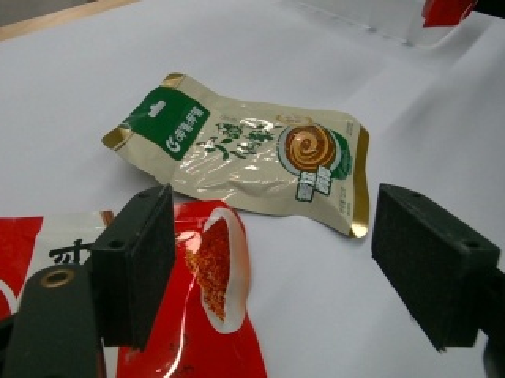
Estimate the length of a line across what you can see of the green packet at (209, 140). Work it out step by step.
Actual span ~ 17.4 cm
Edges: (125, 120), (364, 179)
Span in the image = sqrt((364 - 125)**2 + (179 - 120)**2) = 246 px
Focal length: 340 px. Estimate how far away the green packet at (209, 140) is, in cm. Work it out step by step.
Distance from the camera = focal length * actual span / span in the image = 340 * 17.4 / 246 = 24.0 cm
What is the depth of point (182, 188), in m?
0.222
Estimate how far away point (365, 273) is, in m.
0.198
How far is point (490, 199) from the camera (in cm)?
24.2
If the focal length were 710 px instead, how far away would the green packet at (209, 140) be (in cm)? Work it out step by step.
Distance from the camera = focal length * actual span / span in the image = 710 * 17.4 / 246 = 50.2 cm
